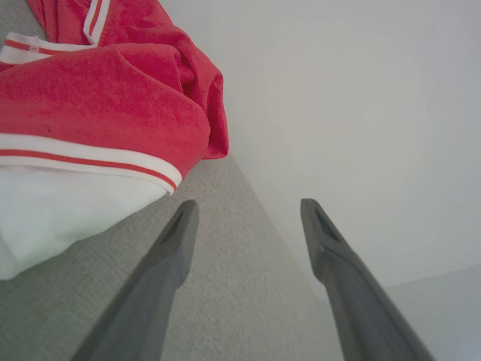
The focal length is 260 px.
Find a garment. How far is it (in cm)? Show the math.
Position in the image: (98, 117)
Endpoints: (2, 47), (121, 218)
Apparent size = sqrt((121 - 2)^2 + (218 - 47)^2) = 208 px
Actual size ≈ 12.1 cm
Depth = focal length * actual size / apparent size = 260 * 12.1 / 208 = 15.1 cm
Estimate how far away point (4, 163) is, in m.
0.116
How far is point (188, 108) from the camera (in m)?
0.202
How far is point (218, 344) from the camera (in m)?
0.222
